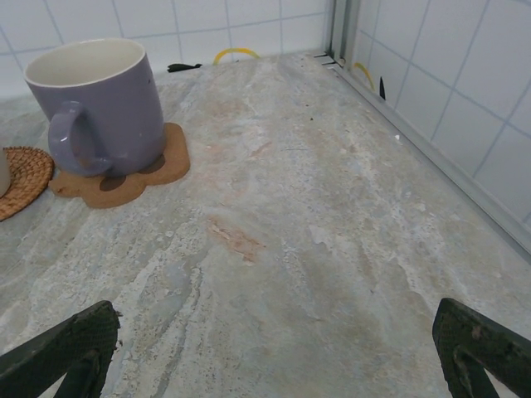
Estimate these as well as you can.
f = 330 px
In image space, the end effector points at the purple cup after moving up.
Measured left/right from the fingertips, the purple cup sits 12.0 centimeters to the left.
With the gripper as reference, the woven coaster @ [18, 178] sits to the left.
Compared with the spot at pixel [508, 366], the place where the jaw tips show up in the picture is higher.
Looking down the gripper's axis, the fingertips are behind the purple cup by 16.0 centimeters.
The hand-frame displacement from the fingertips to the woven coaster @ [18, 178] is 22.4 centimeters to the left, 3.4 centimeters down and 18.9 centimeters forward.
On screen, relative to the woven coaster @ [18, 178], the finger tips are lower.
